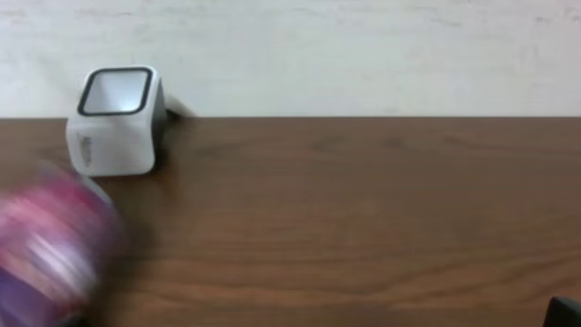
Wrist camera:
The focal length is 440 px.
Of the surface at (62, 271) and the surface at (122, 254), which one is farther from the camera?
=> The surface at (122, 254)
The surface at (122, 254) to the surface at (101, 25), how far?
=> 33.5 cm
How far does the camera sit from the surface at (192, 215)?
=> 41.9 cm
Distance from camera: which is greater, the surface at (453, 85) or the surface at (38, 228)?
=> The surface at (453, 85)
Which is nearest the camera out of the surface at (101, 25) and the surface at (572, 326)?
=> The surface at (572, 326)
